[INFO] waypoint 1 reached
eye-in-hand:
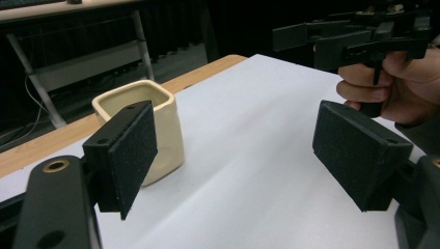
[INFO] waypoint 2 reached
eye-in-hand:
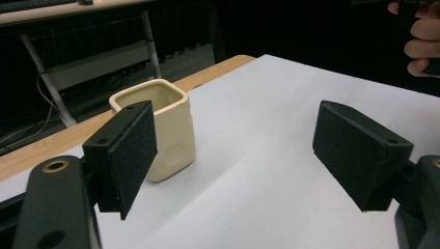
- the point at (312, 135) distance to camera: 14.5 inches
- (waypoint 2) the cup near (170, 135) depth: 10.6 inches
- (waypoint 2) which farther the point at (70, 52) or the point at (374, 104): the point at (70, 52)
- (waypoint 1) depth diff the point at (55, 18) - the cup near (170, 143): 23.9 inches
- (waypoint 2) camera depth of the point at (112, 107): 10.4 inches
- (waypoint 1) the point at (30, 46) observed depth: 59.1 inches
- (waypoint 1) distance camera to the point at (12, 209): 2.4 inches
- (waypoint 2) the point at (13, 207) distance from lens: 2.4 inches
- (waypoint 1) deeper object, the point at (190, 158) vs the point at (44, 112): the point at (44, 112)
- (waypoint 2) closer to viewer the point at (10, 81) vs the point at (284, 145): the point at (284, 145)
